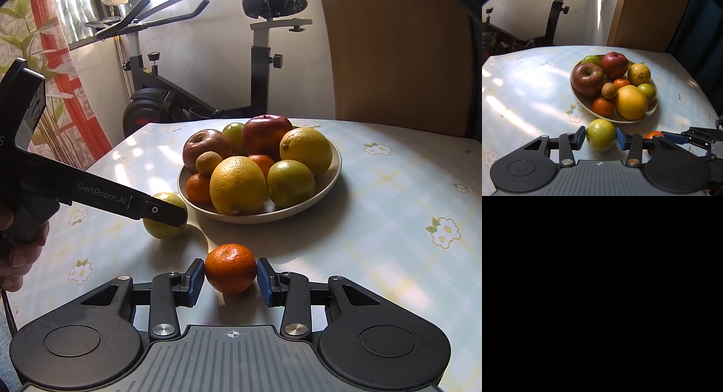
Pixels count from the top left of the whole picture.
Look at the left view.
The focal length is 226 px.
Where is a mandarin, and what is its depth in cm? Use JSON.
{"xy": [230, 268], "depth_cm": 12.5}
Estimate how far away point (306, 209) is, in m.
0.22
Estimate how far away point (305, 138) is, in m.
0.21
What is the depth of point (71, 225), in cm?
31.6
